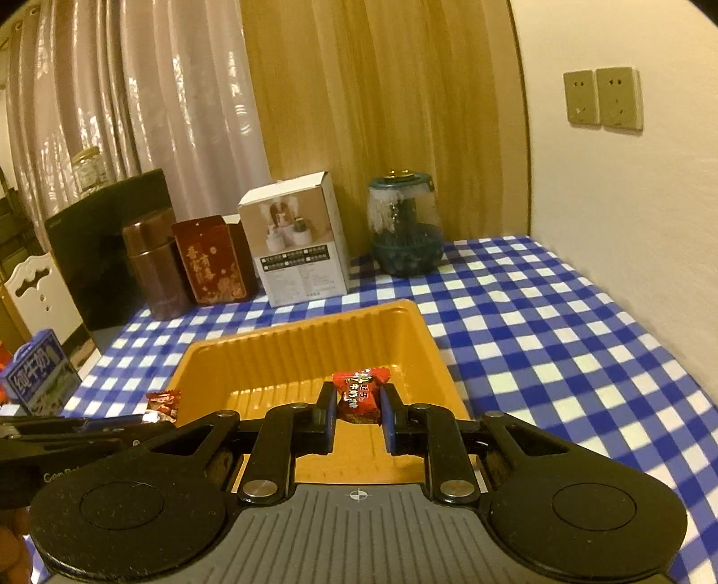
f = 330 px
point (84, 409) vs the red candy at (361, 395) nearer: the red candy at (361, 395)
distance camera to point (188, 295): 58 centimeters
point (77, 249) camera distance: 68 centimeters
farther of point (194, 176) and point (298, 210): point (194, 176)
